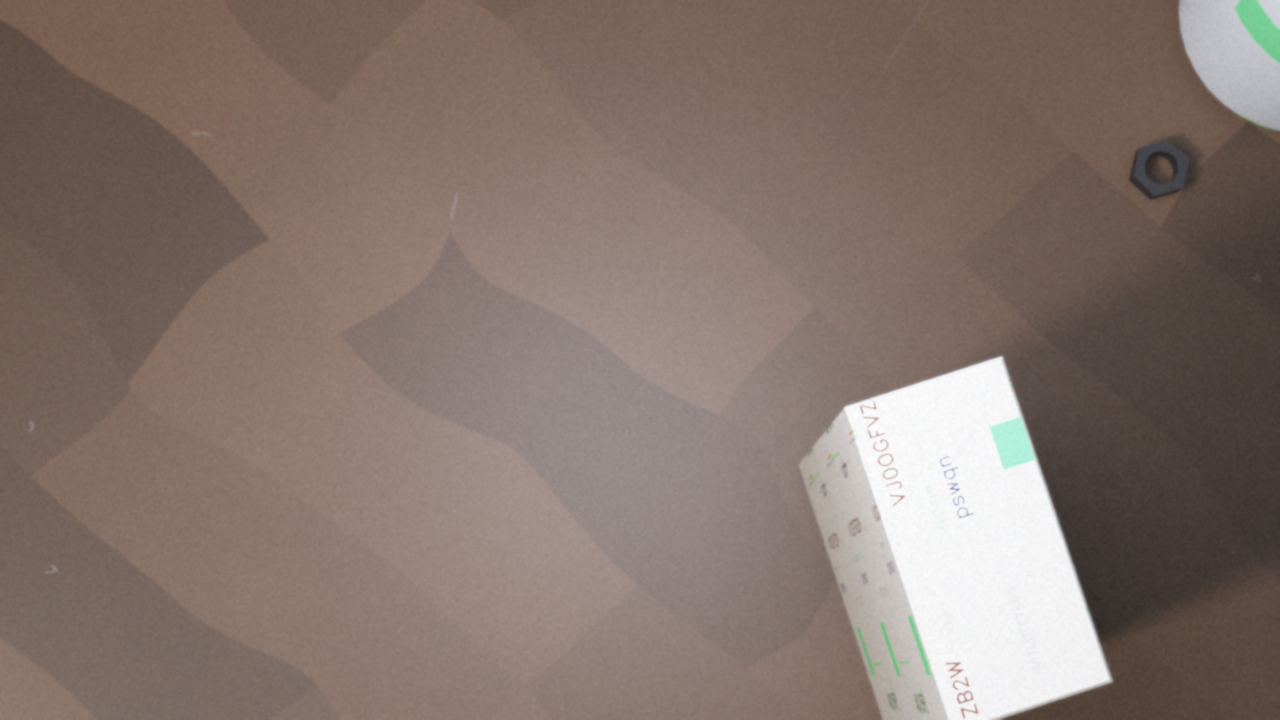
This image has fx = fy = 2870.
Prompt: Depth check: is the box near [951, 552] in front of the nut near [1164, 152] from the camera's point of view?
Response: Yes

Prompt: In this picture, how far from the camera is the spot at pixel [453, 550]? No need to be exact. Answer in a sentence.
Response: Measured from the camera, the spot at pixel [453, 550] is 89 centimetres away.

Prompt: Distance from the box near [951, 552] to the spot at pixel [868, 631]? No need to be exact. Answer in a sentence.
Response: The real-world distance between the spot at pixel [868, 631] and the box near [951, 552] is approximately 14 centimetres.

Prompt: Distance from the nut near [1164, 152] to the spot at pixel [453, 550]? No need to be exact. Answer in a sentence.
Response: The estimated distance from the nut near [1164, 152] to the spot at pixel [453, 550] is 26 centimetres.

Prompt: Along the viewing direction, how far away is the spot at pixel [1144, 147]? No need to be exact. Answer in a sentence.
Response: Measured from the camera, the spot at pixel [1144, 147] is 90 centimetres away.

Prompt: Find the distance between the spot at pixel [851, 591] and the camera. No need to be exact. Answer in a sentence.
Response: From where the picture was taken, the spot at pixel [851, 591] is about 85 centimetres away.

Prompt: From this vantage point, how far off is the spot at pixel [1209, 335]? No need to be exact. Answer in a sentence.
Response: The distance between the lens and the spot at pixel [1209, 335] is 90 centimetres.

